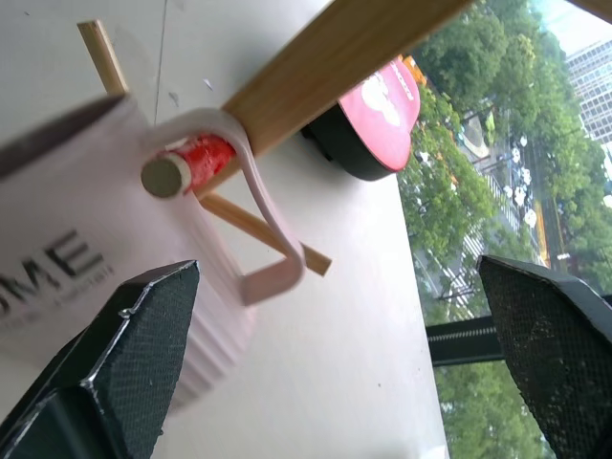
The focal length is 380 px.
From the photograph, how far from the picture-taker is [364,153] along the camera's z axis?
40.4cm

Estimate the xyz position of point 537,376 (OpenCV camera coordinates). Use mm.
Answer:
(48, 30, 76)

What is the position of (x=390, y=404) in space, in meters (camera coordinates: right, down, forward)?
(0.099, 0.193, 0.412)

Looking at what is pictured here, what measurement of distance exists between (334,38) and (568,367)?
0.103 m

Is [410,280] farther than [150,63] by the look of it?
Yes

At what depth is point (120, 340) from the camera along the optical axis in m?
0.063

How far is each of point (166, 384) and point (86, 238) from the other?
7.0 centimetres

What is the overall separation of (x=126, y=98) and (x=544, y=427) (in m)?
0.157

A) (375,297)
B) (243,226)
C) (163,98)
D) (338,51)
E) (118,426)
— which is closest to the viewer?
(118,426)

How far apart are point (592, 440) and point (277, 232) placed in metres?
0.113

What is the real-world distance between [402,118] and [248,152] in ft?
1.220

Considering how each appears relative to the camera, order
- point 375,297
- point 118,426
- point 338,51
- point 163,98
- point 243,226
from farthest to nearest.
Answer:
1. point 375,297
2. point 163,98
3. point 243,226
4. point 338,51
5. point 118,426

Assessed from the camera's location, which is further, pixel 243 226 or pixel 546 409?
pixel 243 226

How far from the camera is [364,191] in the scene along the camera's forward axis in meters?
0.513

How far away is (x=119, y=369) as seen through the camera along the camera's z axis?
0.061 metres

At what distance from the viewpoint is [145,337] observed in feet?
0.230

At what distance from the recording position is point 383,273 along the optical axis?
49.4 cm

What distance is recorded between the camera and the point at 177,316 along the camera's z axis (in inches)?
3.39

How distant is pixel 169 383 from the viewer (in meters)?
0.082

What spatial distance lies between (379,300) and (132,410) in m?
0.423

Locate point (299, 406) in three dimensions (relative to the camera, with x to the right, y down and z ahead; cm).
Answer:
(-0.1, 14.2, 30.0)

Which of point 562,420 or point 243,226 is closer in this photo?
point 562,420

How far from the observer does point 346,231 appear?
45.4 cm
